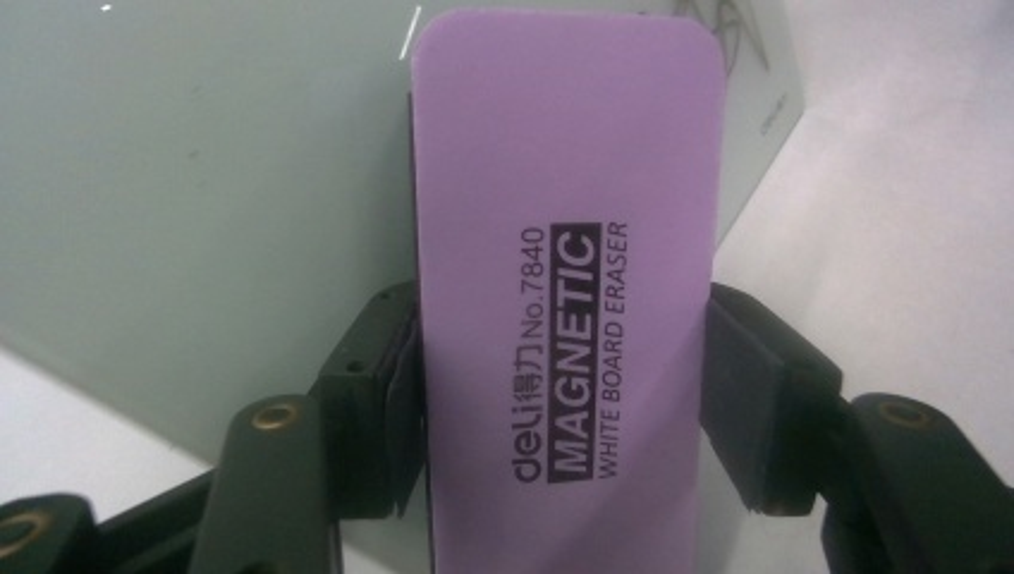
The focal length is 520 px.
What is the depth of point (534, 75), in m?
0.074
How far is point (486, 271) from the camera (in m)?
0.076
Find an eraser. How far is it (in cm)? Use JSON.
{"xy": [567, 101], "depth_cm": 7.5}
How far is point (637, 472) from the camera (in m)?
0.083
